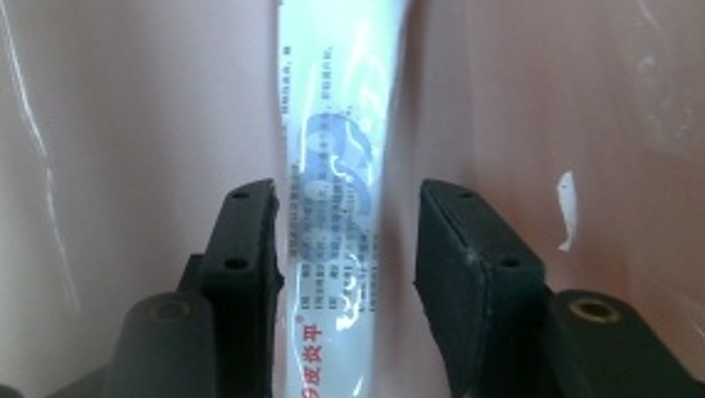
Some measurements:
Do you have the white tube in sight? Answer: Yes.
